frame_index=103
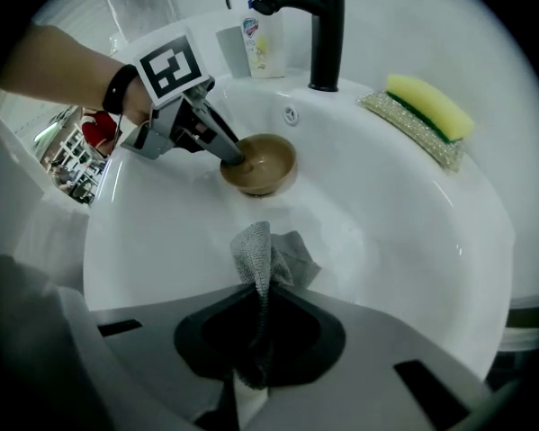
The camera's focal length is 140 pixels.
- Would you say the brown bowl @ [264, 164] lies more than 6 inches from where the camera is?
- Yes.
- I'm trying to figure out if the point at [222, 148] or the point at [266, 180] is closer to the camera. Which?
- The point at [222, 148].
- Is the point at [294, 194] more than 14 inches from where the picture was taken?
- No.
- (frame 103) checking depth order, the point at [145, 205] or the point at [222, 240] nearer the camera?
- The point at [222, 240].
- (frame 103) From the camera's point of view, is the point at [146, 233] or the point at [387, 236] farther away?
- The point at [146, 233].
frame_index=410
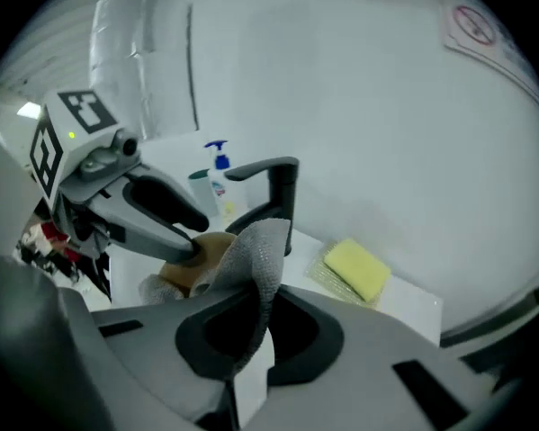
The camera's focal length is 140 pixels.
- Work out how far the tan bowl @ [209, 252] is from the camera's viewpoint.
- 5.1 inches.
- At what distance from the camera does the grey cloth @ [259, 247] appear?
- 3.9 inches.
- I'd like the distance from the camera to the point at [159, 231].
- 3.5 inches.
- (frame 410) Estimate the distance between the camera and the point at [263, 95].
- 9.0 inches.
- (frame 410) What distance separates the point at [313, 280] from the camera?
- 8.5 inches.
